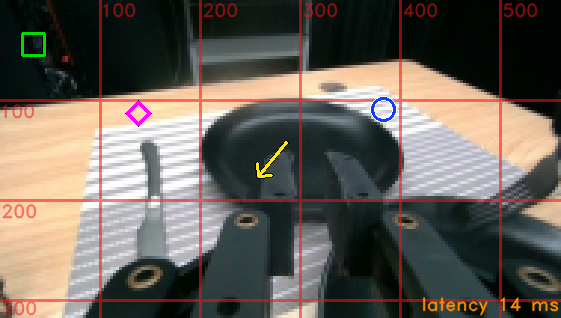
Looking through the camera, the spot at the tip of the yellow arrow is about 28.8 cm away.
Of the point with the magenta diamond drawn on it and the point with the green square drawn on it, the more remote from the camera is the point with the green square drawn on it.
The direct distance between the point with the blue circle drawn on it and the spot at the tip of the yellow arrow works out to 25.4 cm.
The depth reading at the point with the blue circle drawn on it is 43.9 cm.
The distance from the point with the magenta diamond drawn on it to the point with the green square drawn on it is 145.7 cm.
